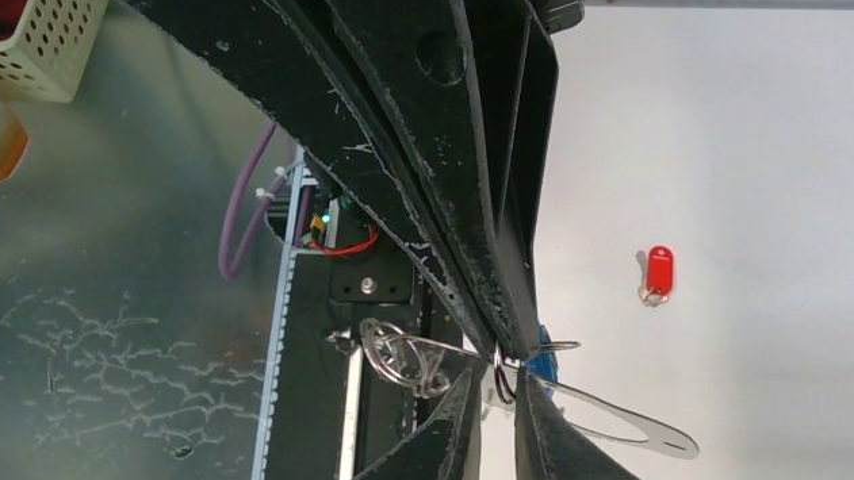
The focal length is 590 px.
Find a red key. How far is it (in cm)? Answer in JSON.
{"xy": [659, 269], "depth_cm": 51.4}
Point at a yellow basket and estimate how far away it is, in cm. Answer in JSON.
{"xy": [26, 66], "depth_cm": 52.4}
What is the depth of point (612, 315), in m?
0.513
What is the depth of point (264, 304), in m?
0.509
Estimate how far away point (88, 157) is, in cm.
55.7
